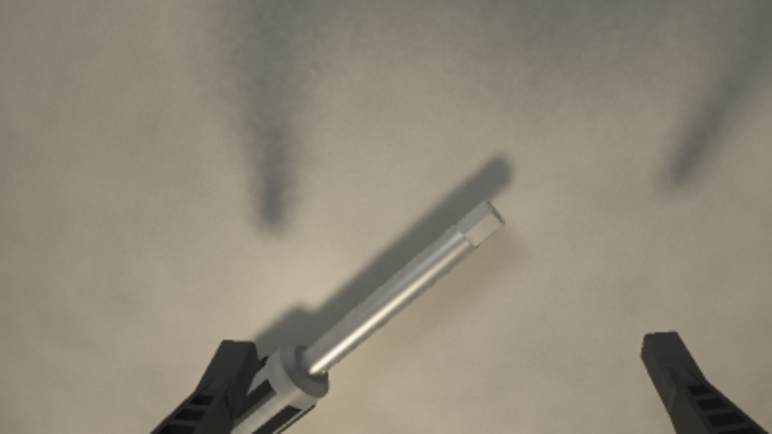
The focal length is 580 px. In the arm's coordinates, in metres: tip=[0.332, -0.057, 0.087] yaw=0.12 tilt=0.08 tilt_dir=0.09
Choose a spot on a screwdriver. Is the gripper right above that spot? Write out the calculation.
Screwdriver: at (304, 367)
Where the gripper would land: (438, 284)
Offset right in the image: about -0.040 m
Offset up in the image: about -0.018 m
Image right, in the arm's axes = (cos(yaw), sin(yaw)) = (cos(0.12), sin(0.12)) = (0.993, 0.120)
Image up, in the arm's axes = (-sin(yaw), cos(yaw)) = (-0.120, 0.993)
Move = offset right * image right + offset up * image up = -0.040 * (0.993, 0.120) + (-0.018) * (-0.120, 0.993) = (-0.038, -0.023) m
New position = tip + move = (0.332, -0.057) + (-0.038, -0.023) = (0.294, -0.080) m
Length of the move = sqrt((-0.038)^2 + (-0.023)^2) = 0.044 m
Lined up (within 0.02 m)? 0.044 >= 0.02, so no
